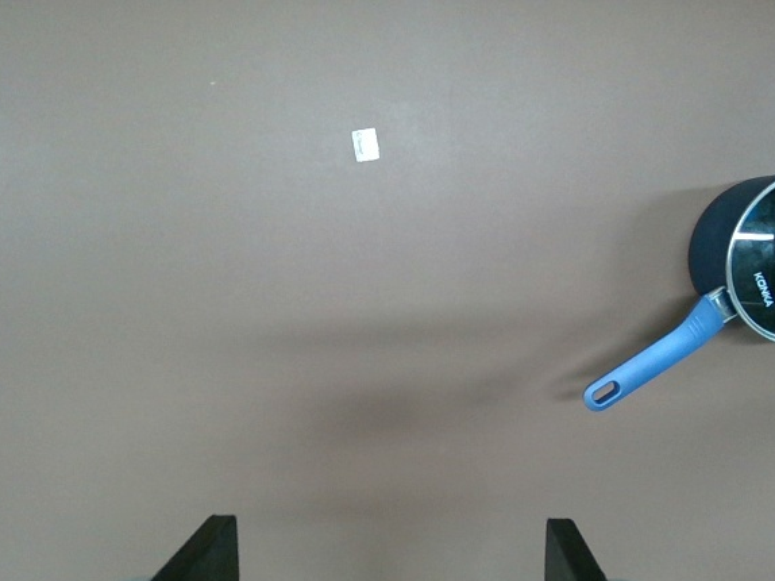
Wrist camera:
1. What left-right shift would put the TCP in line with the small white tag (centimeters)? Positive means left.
5.2
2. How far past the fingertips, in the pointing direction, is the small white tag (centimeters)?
38.9
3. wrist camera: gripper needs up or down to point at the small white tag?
up
